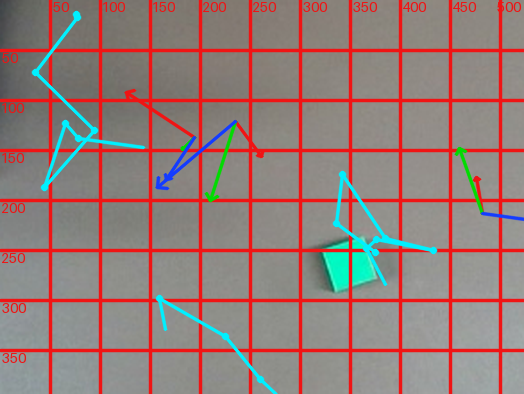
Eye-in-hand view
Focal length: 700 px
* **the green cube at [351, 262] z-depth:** 21.7 inches
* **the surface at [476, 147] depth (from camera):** 23.2 inches
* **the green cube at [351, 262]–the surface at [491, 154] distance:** 6.3 inches
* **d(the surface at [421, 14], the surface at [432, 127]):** 4.2 inches
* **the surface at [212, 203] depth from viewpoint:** 23.7 inches
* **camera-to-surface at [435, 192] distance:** 23.1 inches
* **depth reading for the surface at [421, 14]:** 24.0 inches
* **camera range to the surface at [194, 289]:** 23.3 inches
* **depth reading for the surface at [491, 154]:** 23.1 inches
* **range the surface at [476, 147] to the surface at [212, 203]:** 9.2 inches
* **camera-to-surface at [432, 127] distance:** 23.4 inches
